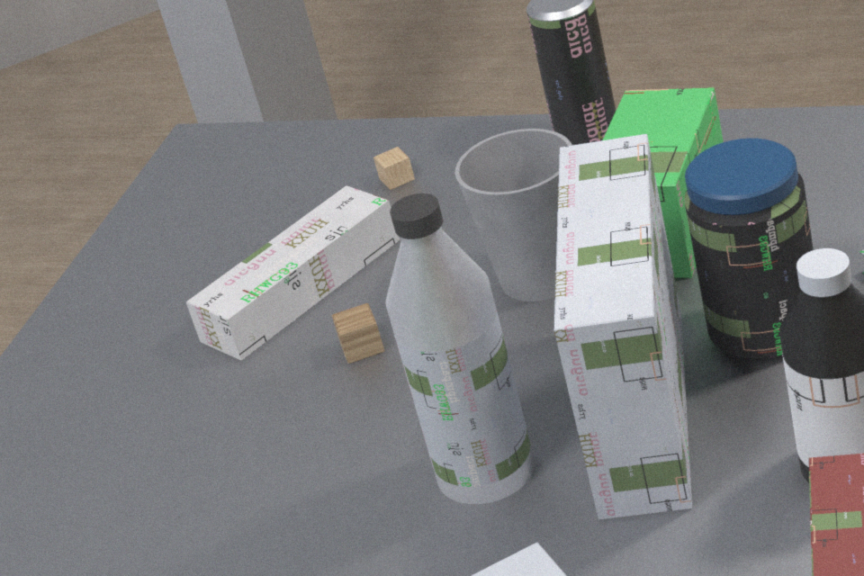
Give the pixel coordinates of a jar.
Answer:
(747, 241)

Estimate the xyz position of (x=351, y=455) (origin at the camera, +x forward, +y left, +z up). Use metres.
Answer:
(1.345, 0.055, -0.114)

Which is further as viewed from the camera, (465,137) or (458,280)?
(465,137)

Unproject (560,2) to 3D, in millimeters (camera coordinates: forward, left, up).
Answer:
(1528, -99, 221)

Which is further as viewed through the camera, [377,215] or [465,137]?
[465,137]

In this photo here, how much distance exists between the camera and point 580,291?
3.866 ft

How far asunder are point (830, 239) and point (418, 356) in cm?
37.2

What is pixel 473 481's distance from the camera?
4.147ft

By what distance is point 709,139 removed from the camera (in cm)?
146.6

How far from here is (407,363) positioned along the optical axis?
1228mm

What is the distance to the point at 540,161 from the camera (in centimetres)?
145.1

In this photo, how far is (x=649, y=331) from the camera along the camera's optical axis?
3.770 ft

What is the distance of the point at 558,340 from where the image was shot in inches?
45.57

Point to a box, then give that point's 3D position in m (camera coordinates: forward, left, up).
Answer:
(292,272), at (1.480, 0.104, 0.012)

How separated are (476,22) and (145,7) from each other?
2.551ft

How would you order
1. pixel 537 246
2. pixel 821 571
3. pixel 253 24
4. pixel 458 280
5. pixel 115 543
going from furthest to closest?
pixel 253 24
pixel 537 246
pixel 115 543
pixel 458 280
pixel 821 571

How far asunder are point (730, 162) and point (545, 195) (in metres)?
0.151

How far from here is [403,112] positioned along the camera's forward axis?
11.626ft

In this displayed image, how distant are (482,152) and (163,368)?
0.949 feet
